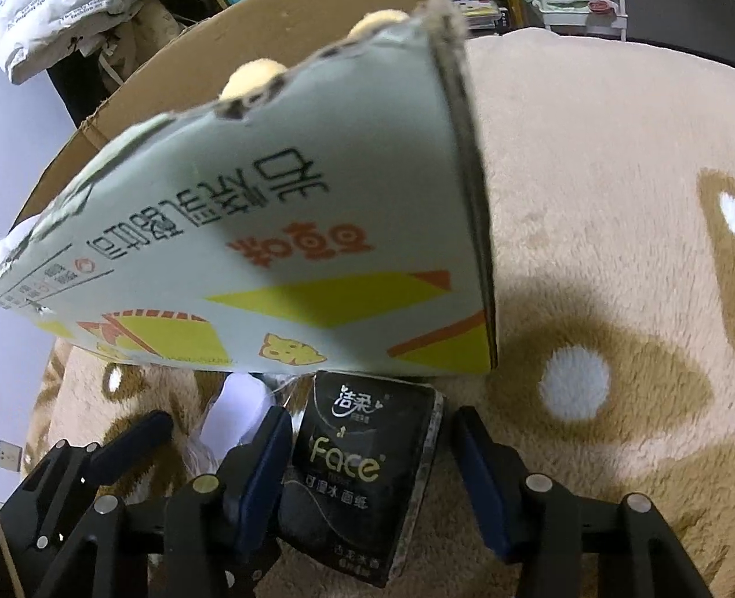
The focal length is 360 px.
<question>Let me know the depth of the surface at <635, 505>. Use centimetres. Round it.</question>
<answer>6</answer>
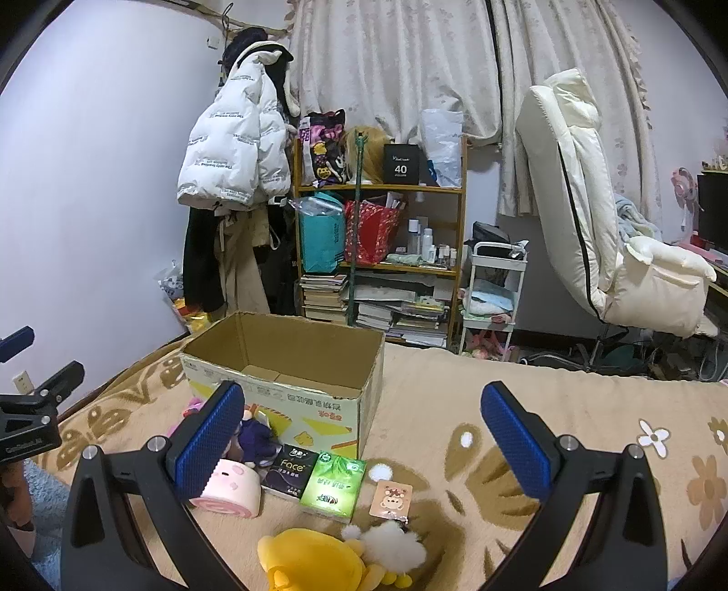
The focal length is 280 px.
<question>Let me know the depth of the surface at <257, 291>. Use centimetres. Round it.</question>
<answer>121</answer>
